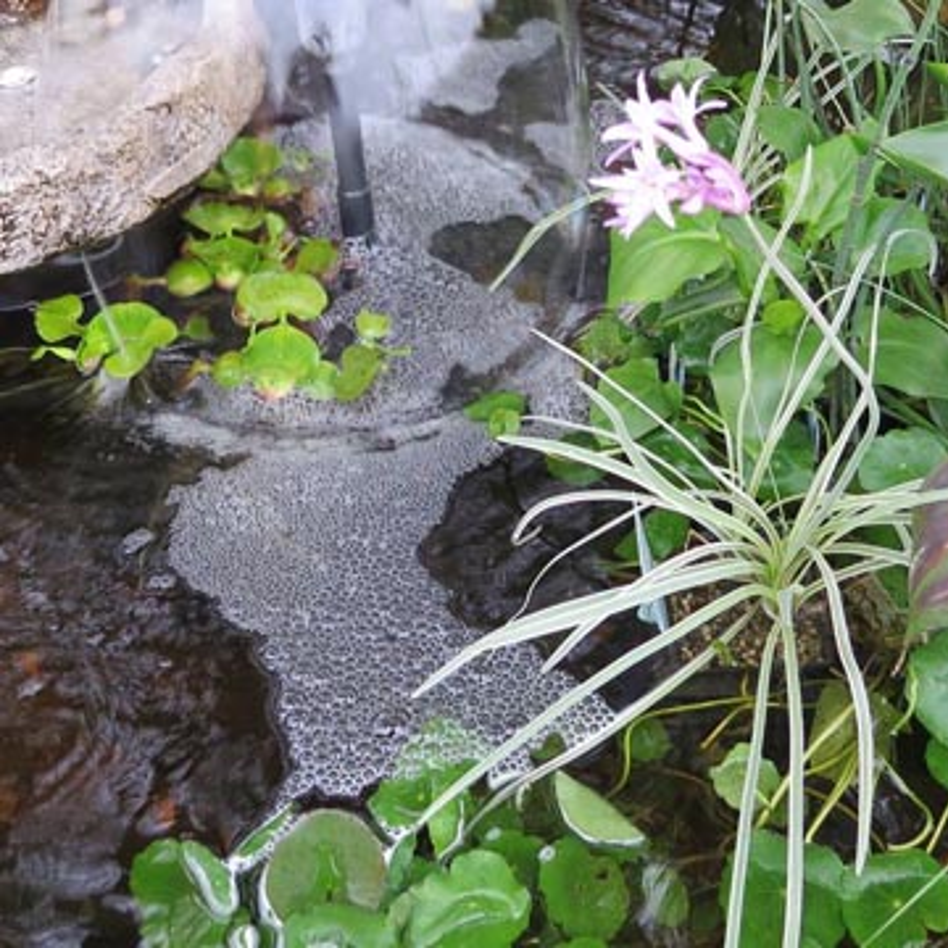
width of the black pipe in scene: 0.02 m
